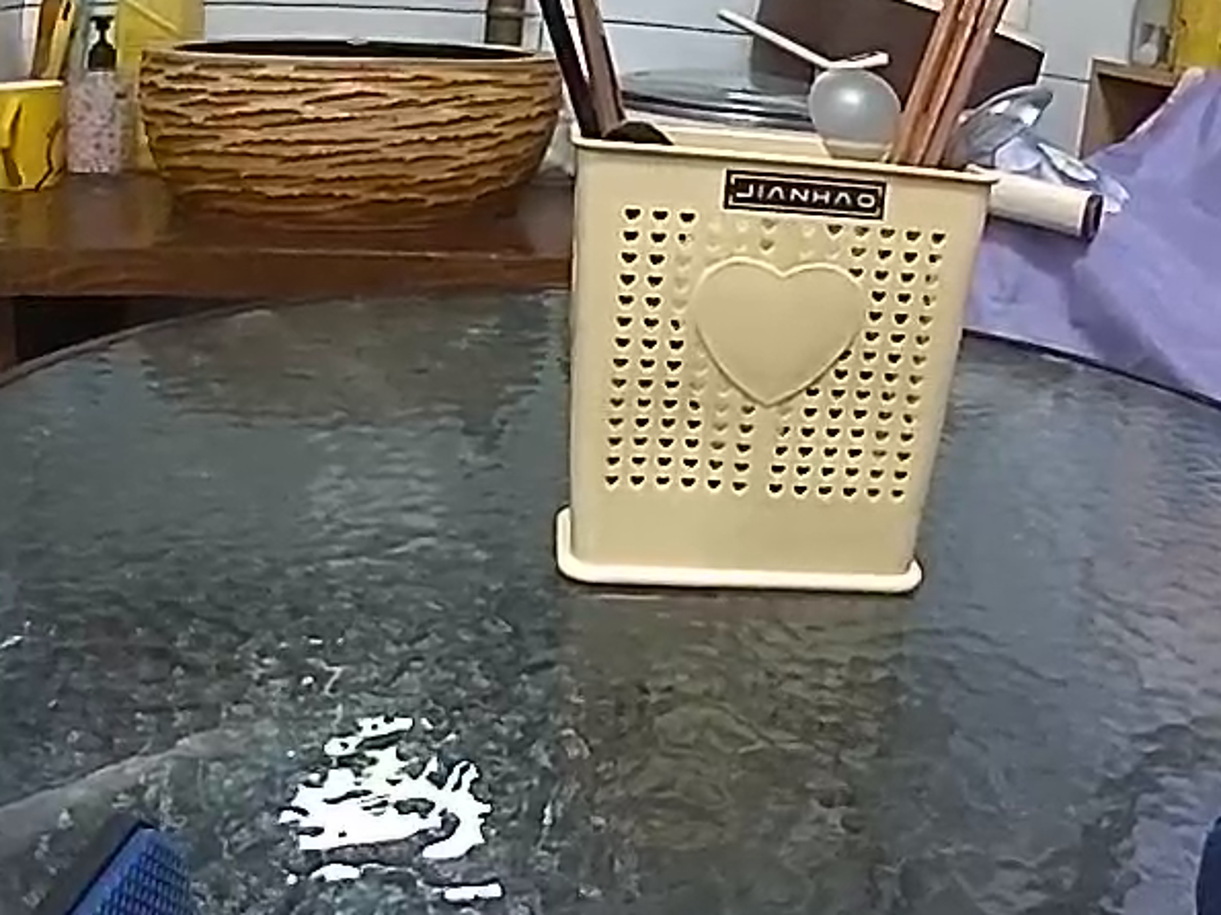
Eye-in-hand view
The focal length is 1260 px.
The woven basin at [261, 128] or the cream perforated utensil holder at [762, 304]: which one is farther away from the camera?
woven basin

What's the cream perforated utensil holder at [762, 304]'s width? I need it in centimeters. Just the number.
13.2

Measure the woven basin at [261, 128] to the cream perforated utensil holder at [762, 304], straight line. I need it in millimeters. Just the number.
659

